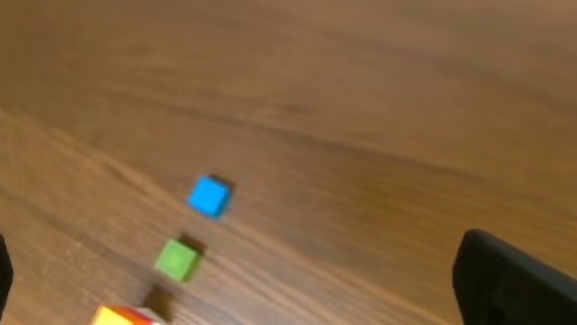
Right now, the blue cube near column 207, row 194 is 28.9 centimeters from the gripper tips.
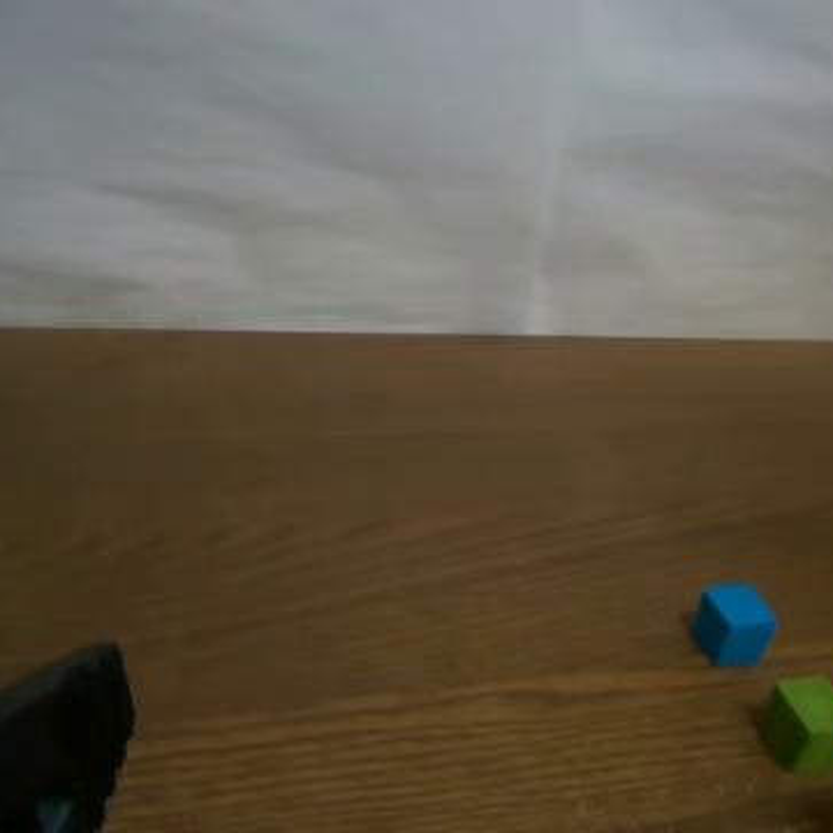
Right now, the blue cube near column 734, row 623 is 28.6 centimeters from the gripper tips.
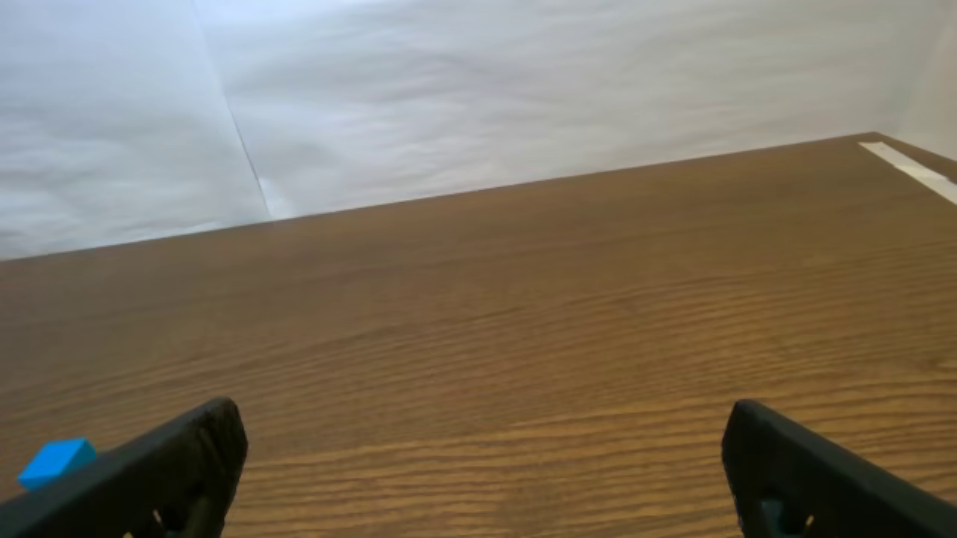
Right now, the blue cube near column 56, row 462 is 34.1 centimeters from the gripper tips.
